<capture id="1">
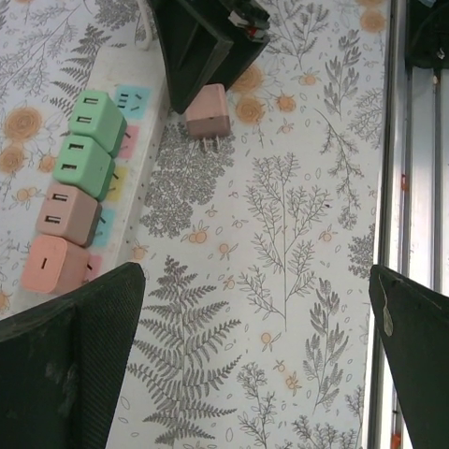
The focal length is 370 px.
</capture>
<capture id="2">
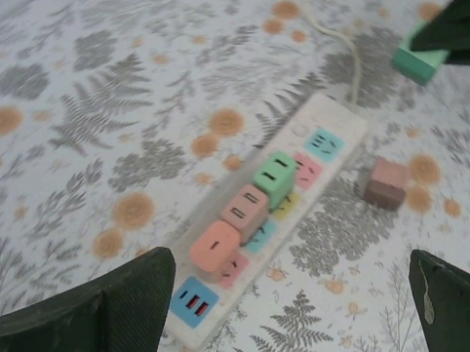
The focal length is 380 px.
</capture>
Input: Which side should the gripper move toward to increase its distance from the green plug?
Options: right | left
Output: left
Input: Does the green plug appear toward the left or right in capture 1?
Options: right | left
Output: left
